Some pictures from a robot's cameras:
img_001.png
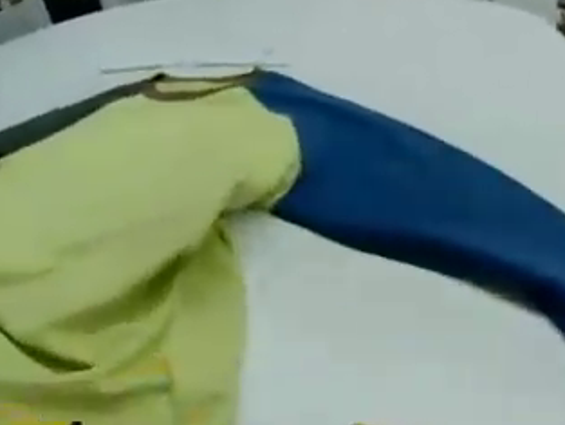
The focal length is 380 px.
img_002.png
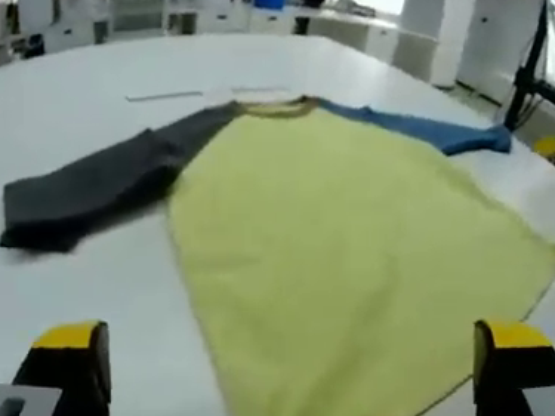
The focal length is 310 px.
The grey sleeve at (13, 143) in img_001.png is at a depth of 338 millimeters.
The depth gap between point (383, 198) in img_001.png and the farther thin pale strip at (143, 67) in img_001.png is 249 millimeters.
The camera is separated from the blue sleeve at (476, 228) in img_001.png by 190 millimeters.
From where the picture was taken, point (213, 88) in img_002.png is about 510 millimeters away.
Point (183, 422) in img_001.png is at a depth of 130 millimeters.
